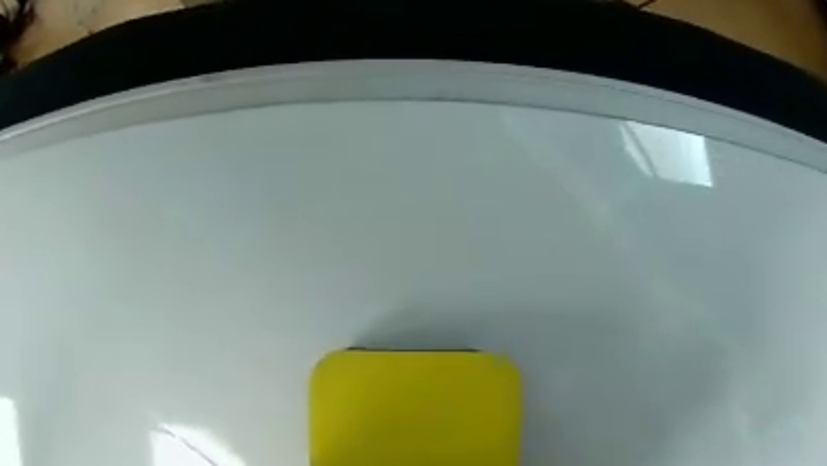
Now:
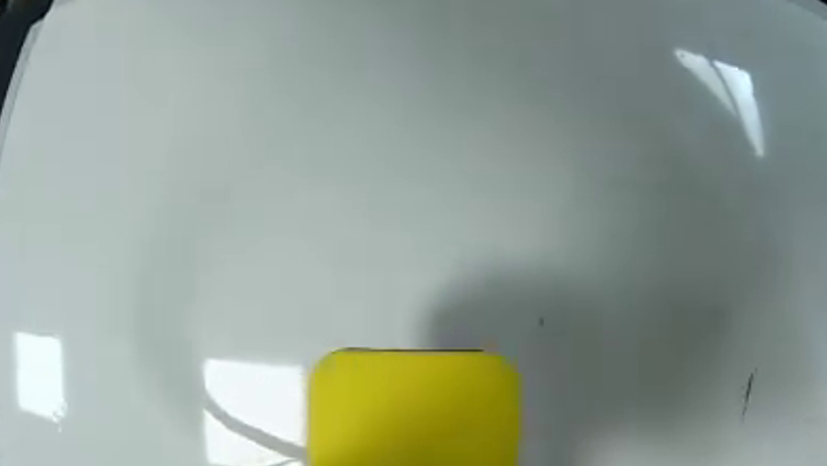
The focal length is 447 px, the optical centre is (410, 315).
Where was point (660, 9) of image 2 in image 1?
[413, 258]
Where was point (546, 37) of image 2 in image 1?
[219, 358]
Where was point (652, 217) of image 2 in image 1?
out of view
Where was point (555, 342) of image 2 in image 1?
out of view
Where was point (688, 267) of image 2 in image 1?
out of view
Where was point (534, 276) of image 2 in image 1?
out of view
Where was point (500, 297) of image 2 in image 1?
out of view
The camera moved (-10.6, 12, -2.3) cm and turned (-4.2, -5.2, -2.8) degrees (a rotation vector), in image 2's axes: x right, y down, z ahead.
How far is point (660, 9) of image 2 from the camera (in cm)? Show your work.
Match in image 1: (413, 258)
Lens distortion: too large to triangulate
Estimated depth ≈ 15.0 cm
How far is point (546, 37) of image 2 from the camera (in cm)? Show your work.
Match in image 1: (219, 358)
Lens distortion: too large to triangulate
Estimated depth ≈ 15.8 cm
